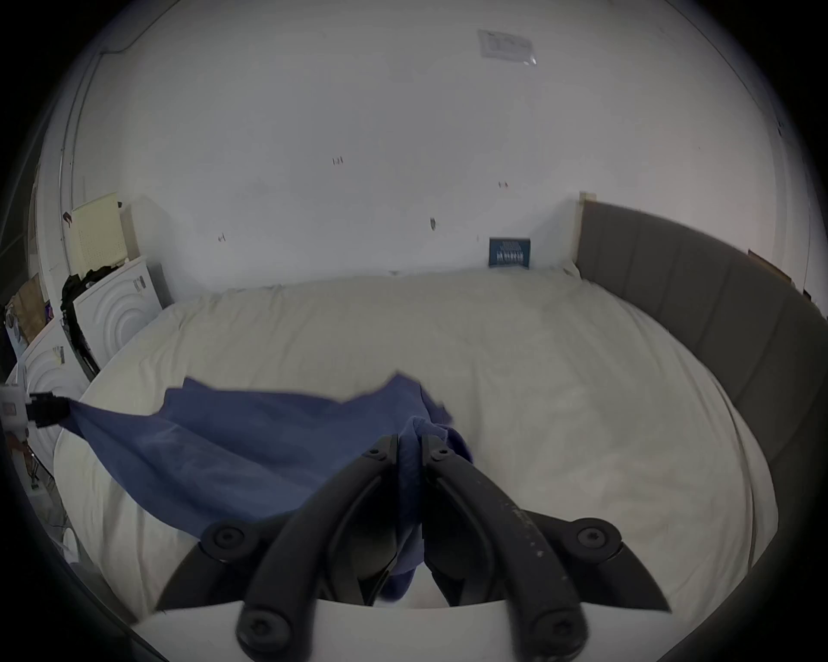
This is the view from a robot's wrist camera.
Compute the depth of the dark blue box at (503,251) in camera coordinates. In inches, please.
35.9
